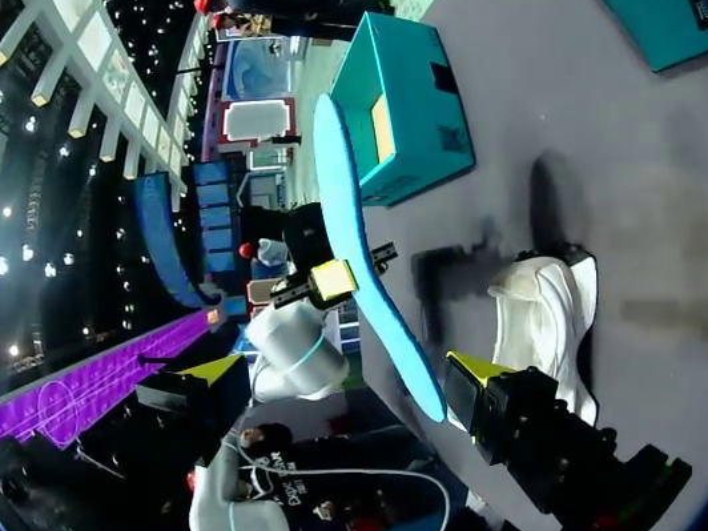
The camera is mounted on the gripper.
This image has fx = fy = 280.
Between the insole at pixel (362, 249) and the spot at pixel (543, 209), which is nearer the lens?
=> the insole at pixel (362, 249)
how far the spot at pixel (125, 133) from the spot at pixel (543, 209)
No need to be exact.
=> approximately 8.5 m
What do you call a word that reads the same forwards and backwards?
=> A word that reads the same in both directions is called a palindrome.
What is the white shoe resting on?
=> The white shoe is resting on a grey surface.
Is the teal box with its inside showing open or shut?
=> It is open.
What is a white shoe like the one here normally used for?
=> It is worn on the foot to protect it and make walking comfortable.
